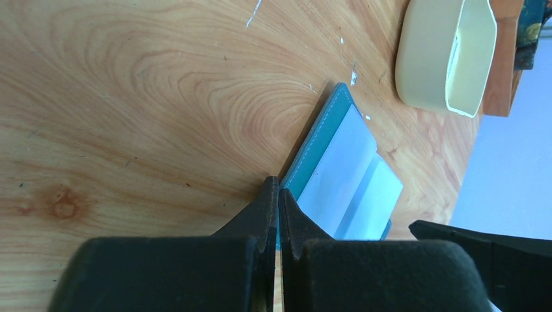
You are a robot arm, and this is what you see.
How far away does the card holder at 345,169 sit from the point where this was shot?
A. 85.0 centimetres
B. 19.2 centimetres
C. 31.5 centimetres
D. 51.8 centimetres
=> B
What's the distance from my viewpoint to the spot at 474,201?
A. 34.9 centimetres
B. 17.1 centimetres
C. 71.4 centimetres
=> C
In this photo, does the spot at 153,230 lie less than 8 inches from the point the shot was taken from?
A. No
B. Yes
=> B
